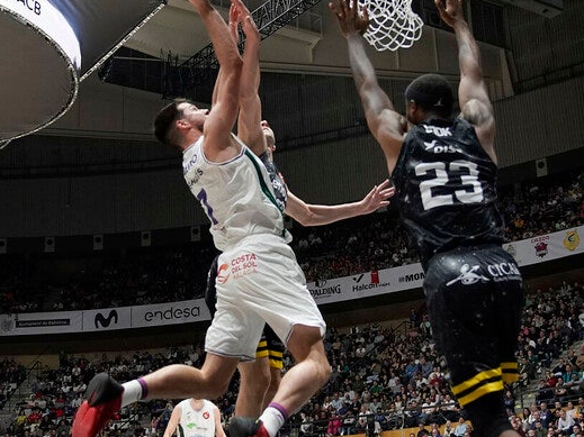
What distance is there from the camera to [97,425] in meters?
4.59

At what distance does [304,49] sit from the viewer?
2481 cm

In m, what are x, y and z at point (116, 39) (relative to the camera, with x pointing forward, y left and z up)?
(11.37, 1.97, 2.01)

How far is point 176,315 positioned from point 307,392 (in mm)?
29507

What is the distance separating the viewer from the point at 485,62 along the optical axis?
29.5m

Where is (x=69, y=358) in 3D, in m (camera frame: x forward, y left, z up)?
(36.64, 8.07, -5.10)

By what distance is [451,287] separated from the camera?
4.23 metres

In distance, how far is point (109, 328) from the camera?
34750mm

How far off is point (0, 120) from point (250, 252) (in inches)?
355

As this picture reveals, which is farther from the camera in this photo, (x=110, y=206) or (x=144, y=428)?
(x=110, y=206)

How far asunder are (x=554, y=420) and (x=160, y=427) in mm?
12181

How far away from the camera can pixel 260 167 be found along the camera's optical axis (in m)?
5.27

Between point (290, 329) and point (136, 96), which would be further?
point (136, 96)

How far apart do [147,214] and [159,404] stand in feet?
25.5

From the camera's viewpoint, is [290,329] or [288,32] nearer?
[290,329]

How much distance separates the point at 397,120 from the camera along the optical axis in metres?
4.84

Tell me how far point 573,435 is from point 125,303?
69.2 ft

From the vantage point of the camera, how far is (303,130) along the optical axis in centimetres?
3394

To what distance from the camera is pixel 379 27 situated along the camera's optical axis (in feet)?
36.9

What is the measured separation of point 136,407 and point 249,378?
87.0 ft

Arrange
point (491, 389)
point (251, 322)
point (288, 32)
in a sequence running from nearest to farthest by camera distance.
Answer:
point (491, 389) < point (251, 322) < point (288, 32)

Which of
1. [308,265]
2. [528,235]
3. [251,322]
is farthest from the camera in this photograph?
[308,265]

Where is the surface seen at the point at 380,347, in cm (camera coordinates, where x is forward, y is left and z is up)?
(3026, -268, -390)
